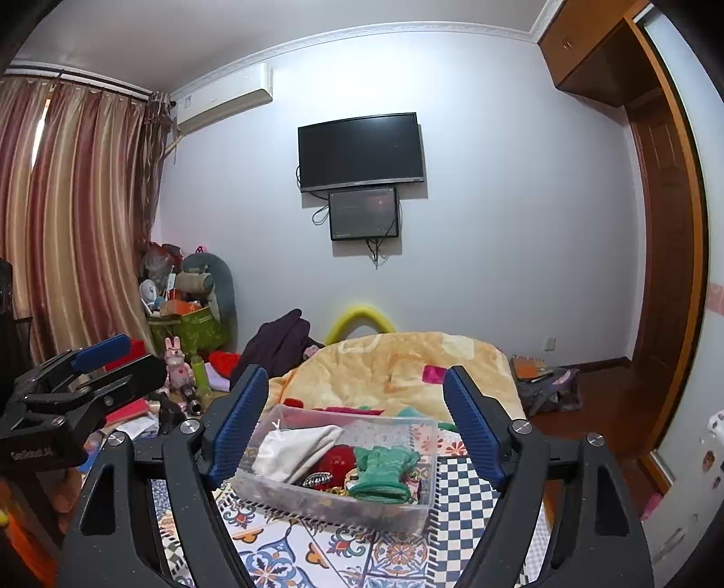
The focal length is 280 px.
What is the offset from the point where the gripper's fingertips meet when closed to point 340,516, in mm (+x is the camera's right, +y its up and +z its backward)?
(-16, -217, -128)

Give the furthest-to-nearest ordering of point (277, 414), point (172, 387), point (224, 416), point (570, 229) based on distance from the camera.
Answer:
1. point (570, 229)
2. point (172, 387)
3. point (277, 414)
4. point (224, 416)

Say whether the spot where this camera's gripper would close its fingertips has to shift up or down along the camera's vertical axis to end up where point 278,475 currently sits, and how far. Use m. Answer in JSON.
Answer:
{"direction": "down", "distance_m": 0.179}

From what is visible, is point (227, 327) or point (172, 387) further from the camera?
point (227, 327)

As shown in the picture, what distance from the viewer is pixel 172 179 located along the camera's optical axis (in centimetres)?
181.4

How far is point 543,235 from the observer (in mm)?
1410

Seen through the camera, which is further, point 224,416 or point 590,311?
point 590,311

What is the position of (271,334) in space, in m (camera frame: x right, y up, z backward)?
(-0.333, -0.138, -1.106)

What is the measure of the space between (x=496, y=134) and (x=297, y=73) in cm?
140.2

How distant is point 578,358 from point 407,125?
196.3cm

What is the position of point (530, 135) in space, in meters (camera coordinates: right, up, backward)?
(1.117, 1.044, -1.277)

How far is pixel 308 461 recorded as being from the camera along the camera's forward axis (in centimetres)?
31.6

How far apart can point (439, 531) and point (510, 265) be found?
62.82 inches

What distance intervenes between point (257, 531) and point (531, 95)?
7.609 feet

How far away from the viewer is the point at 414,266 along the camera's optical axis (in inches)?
63.82

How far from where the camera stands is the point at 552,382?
1178mm

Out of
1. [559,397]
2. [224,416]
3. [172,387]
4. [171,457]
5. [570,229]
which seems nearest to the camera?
[171,457]

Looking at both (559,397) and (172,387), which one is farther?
(559,397)

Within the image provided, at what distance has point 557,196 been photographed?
1329 millimetres

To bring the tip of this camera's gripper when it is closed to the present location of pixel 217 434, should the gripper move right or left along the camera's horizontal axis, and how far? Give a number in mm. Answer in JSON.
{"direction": "left", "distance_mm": 46}

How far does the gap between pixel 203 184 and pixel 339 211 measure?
3.711 ft

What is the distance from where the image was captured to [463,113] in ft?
4.409

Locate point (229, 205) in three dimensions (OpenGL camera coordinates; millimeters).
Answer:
(-877, 671, -1764)

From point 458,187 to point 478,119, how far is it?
494 millimetres

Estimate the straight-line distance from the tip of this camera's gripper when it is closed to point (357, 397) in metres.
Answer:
0.716

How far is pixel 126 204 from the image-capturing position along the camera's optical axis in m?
1.477

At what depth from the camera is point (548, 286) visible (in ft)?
4.821
